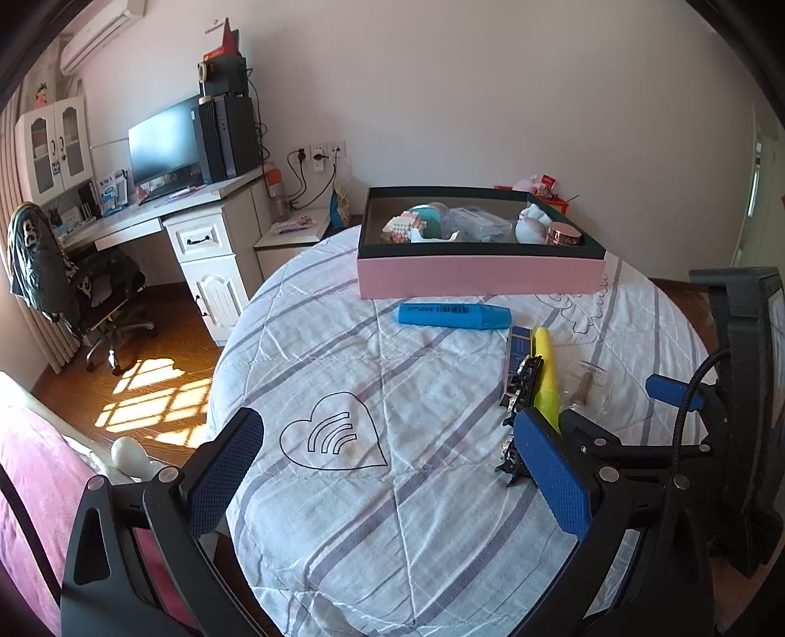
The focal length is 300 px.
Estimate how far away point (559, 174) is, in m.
1.283
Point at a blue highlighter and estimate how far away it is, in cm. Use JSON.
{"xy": [440, 315], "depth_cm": 26.3}
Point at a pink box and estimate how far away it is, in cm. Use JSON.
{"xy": [391, 270], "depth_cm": 29.2}
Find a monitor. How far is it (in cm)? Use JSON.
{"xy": [162, 142], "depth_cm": 101.1}
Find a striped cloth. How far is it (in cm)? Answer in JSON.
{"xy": [372, 516], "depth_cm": 14.0}
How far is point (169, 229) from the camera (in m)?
0.927
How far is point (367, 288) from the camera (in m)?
0.304
